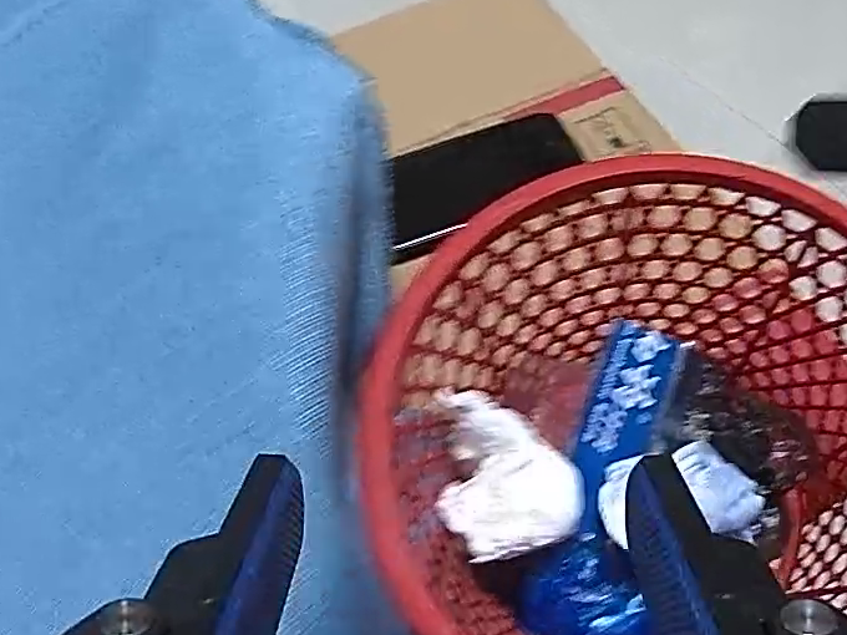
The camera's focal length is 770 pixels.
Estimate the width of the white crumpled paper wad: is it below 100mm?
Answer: yes
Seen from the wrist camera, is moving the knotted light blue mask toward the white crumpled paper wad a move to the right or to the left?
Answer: left
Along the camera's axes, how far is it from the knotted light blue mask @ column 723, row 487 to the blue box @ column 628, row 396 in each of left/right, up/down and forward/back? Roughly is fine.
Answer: 40mm left, 38mm up and 13mm forward
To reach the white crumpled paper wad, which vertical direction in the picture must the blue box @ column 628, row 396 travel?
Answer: down
